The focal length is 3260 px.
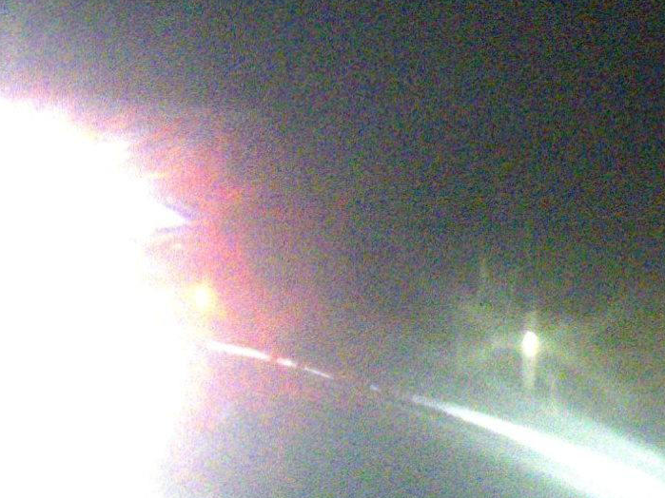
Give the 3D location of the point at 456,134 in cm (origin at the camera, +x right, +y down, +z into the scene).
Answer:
(234, -216, 6198)

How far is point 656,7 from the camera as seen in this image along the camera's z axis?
49.3 m

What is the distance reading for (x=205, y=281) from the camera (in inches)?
1963

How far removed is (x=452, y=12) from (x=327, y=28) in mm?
16369

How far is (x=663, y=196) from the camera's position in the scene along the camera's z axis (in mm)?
45964

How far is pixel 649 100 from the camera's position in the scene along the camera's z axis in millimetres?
46596

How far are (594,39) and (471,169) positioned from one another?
1056cm

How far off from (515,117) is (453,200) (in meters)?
5.16

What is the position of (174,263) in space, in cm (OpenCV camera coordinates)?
(-241, 23, 4991)

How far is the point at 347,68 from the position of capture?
7323 centimetres

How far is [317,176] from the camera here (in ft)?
242

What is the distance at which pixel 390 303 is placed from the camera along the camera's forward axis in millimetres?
56845

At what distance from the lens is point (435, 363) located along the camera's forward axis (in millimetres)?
46214

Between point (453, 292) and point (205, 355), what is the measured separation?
15.1ft

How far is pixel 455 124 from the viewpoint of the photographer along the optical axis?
2439 inches

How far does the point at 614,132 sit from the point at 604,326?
11.0 m

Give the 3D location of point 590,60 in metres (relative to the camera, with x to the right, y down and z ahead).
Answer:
(3.98, -2.90, 50.32)
